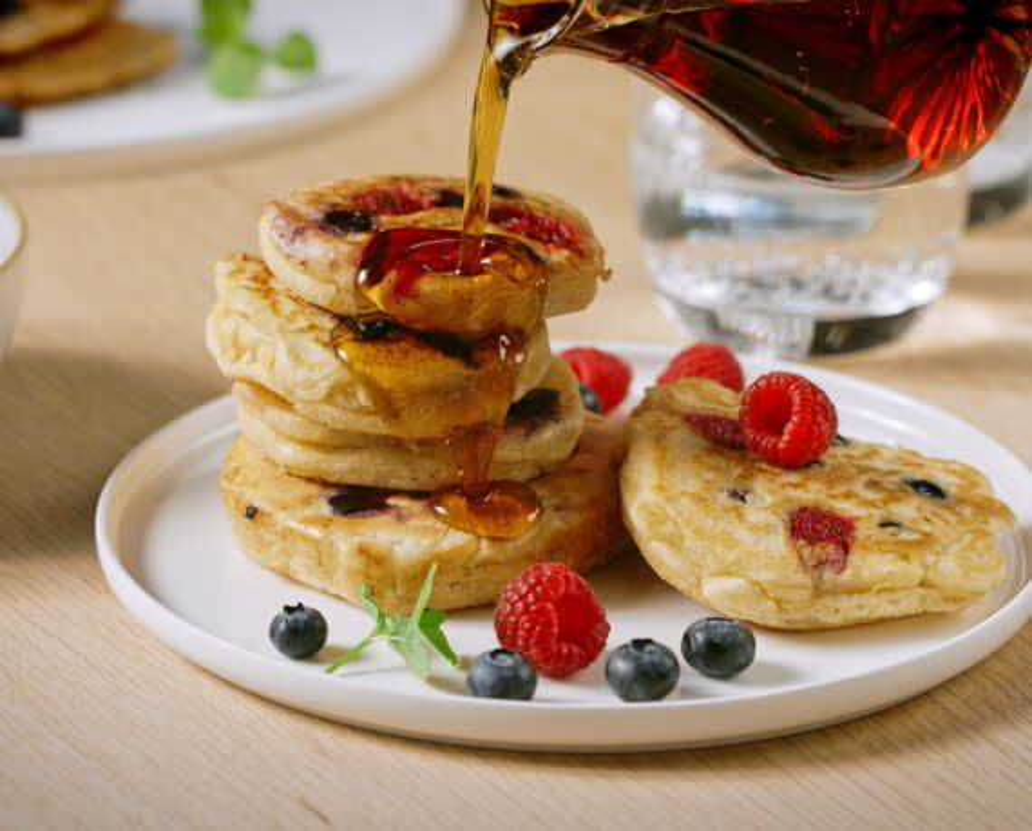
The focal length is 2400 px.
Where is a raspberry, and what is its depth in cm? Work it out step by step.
Location: (551, 620)
Opposite edges: (511, 582), (592, 659)
Apparent size = sqrt((592 - 511)^2 + (659 - 582)^2) = 112 px
Physical size ≈ 2.3 cm
Depth = focal length * physical size / apparent size = 2400 * 2.3 / 112 = 49.3 cm
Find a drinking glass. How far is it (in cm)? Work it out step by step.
Location: (783, 241)
Opposite edges: (634, 198), (942, 292)
Apparent size = sqrt((942 - 634)^2 + (292 - 198)^2) = 322 px
Physical size ≈ 9.2 cm
Depth = focal length * physical size / apparent size = 2400 * 9.2 / 322 = 68.6 cm
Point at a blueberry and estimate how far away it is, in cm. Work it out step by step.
Location: (502, 676)
Opposite edges: (469, 672), (536, 679)
Apparent size = sqrt((536 - 469)^2 + (679 - 672)^2) = 67 px
Physical size ≈ 1.3 cm
Depth = focal length * physical size / apparent size = 2400 * 1.3 / 67 = 46.6 cm
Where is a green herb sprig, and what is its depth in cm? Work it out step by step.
Location: (404, 632)
Opposite edges: (326, 668), (440, 629)
Apparent size = sqrt((440 - 326)^2 + (668 - 629)^2) = 120 px
Physical size ≈ 2.5 cm
Depth = focal length * physical size / apparent size = 2400 * 2.5 / 120 = 50.0 cm
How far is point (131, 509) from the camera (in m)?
0.561
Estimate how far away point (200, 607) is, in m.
0.515
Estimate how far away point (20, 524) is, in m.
0.565
